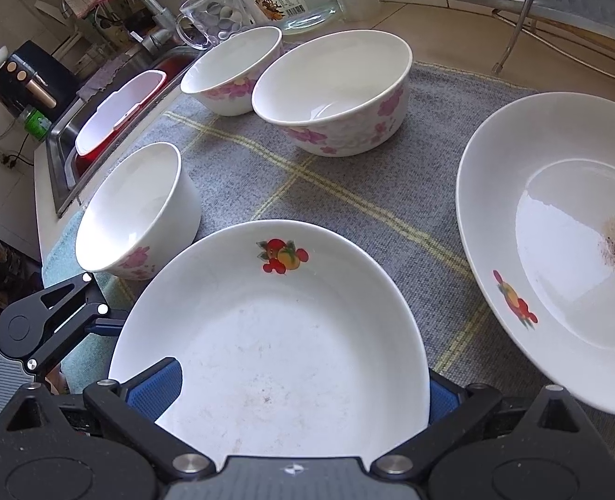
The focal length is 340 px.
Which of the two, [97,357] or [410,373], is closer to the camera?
[410,373]

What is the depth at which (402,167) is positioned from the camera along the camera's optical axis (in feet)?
0.69

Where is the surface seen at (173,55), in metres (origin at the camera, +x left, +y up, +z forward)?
(0.257, 0.391, 0.576)

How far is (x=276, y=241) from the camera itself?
16.4 centimetres

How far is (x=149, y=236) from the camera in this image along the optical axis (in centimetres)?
19.2

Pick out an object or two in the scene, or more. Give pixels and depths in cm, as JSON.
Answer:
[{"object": "sink", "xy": [120, 104], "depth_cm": 58.0}]

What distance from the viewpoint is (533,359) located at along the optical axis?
0.337ft

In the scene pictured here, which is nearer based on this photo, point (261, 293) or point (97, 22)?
point (261, 293)

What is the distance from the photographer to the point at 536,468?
0.04 meters

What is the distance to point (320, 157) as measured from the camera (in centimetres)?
24.1

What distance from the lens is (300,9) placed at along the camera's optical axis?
0.35 metres

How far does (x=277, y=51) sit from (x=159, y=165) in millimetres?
141

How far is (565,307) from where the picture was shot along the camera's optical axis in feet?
0.43

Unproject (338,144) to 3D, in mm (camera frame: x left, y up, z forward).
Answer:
(-18, 63, 202)

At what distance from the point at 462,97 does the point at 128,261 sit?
0.26 meters

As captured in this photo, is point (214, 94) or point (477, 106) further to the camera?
point (214, 94)

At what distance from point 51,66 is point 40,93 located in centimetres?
13.0

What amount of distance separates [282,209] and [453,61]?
19.8 cm
